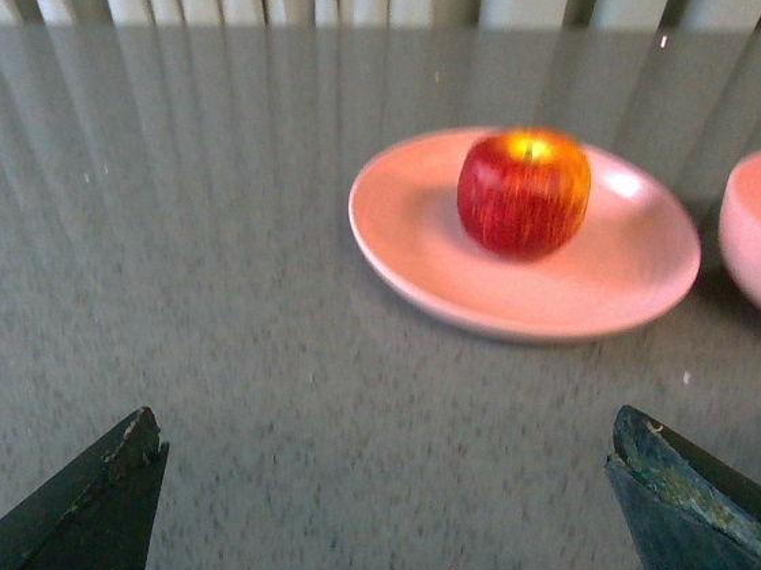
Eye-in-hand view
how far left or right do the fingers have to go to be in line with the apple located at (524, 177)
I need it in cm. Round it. right: 9
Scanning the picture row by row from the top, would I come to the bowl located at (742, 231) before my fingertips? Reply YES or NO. YES
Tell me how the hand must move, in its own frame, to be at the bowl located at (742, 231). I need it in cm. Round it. right: 19; down: 3; forward: 17
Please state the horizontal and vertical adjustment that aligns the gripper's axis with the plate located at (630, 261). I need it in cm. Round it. right: 16; down: 7
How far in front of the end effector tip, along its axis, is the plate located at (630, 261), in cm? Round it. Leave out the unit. 20
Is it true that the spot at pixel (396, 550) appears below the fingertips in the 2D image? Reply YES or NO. YES
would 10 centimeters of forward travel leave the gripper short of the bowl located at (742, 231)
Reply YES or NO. YES
